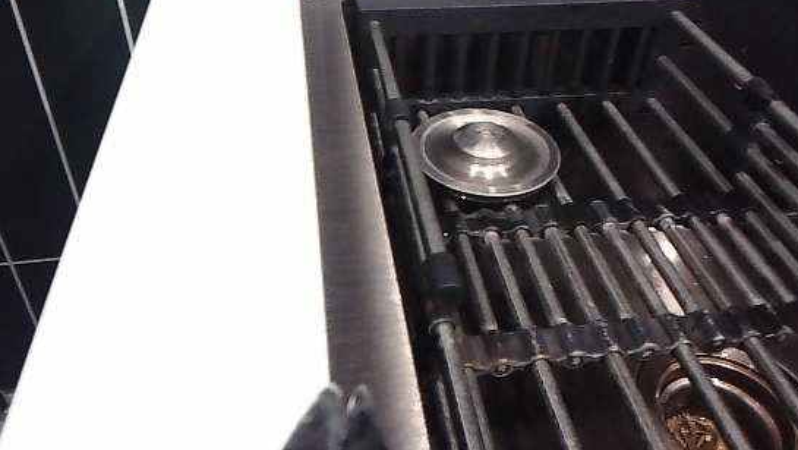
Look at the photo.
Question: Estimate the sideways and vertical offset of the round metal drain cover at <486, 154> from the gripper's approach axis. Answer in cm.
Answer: 5.0 centimeters right, 10.1 centimeters down

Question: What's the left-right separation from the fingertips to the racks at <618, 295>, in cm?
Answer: 10.3 centimeters right

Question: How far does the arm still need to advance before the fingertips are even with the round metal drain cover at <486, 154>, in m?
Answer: 0.256 meters

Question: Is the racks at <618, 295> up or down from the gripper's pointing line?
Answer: down

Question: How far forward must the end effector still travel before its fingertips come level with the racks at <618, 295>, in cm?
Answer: 17.1 centimeters

